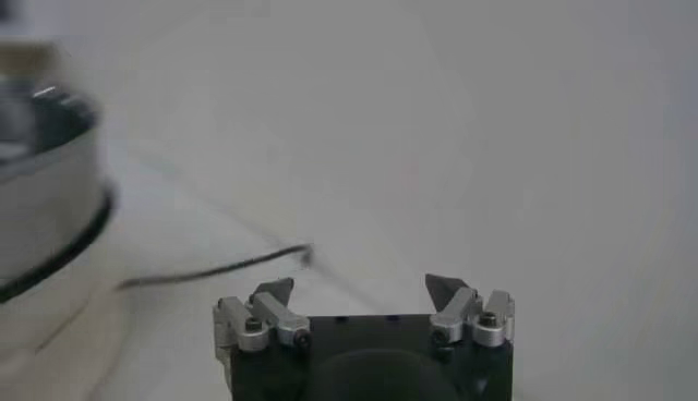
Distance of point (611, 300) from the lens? about 0.328 metres
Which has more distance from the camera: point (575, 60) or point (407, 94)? point (407, 94)
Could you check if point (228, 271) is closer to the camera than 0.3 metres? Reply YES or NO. NO
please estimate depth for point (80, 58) about 0.718 metres
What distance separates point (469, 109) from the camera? about 0.349 metres
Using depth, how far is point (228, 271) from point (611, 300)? about 0.455 metres
